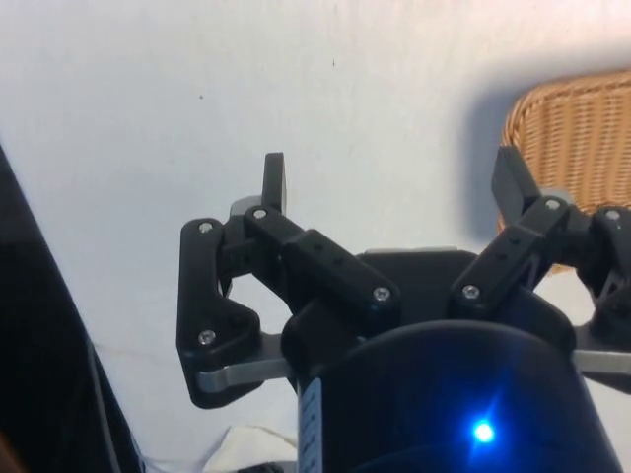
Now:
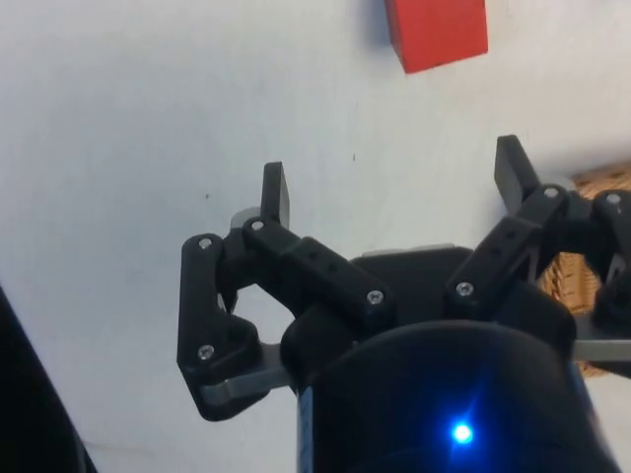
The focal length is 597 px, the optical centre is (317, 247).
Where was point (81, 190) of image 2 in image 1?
[89, 88]
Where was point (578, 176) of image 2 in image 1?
[536, 87]
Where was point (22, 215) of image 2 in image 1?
[36, 110]
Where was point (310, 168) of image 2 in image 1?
[294, 73]
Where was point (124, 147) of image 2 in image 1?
[128, 47]
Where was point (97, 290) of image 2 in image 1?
[103, 186]
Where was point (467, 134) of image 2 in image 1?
[436, 43]
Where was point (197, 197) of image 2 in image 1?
[193, 98]
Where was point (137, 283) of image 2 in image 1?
[139, 181]
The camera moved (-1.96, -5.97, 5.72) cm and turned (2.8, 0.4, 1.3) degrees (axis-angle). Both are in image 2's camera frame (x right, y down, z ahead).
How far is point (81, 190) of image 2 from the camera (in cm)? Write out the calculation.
In image 1: (89, 88)
Lens distortion: small
Without the rotation = (89, 88) rotated by (-2.8, -0.4, -1.3) degrees = (84, 124)
Shift in y = 124 - 190 = -66 px
Pixels from centre = 124 - 247 = -123 px
Depth = (focal length * move down - pixels from centre * move ahead) / shift = (597 * (-5.97) - (-123) * 5.72) / (-66) = (-3564.09 - (-703.56)) / (-66) = -2860.53 / (-66) = 43.3 cm
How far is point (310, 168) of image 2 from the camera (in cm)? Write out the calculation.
In image 1: (294, 73)
Lens distortion: small
Without the rotation = (294, 73) rotated by (-2.8, -0.4, -1.3) degrees = (287, 105)
Shift in y = 105 - 168 = -63 px
Pixels from centre = 105 - 247 = -142 px
Depth = (focal length * move down - pixels from centre * move ahead) / shift = (597 * (-5.97) - (-142) * 5.72) / (-63) = (-3564.09 - (-812.24)) / (-63) = -2751.85 / (-63) = 43.7 cm
